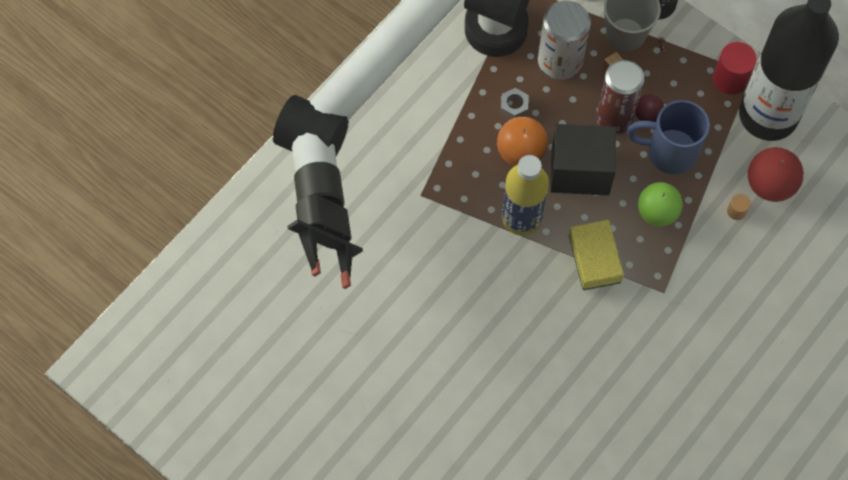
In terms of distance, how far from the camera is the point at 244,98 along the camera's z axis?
312.8 centimetres

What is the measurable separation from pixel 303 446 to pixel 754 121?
0.786 metres

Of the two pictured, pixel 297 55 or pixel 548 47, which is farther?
pixel 297 55

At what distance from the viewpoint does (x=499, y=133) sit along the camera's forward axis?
217.9 cm

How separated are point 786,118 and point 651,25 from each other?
0.233 m

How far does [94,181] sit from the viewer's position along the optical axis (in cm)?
305.9

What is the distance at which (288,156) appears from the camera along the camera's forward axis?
2.218 meters

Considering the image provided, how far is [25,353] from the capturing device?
9.594ft

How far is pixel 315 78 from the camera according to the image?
10.320 feet

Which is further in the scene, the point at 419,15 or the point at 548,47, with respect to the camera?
the point at 548,47

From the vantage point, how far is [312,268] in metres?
1.913

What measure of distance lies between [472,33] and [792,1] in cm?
76.3

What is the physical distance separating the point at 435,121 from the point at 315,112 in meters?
0.268

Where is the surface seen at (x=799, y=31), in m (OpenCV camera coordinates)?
(0.485, -0.269, 1.985)

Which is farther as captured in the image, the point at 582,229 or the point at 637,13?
the point at 637,13

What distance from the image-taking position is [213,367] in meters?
2.099

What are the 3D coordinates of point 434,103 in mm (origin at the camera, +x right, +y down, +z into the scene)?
(15, -200, 2250)
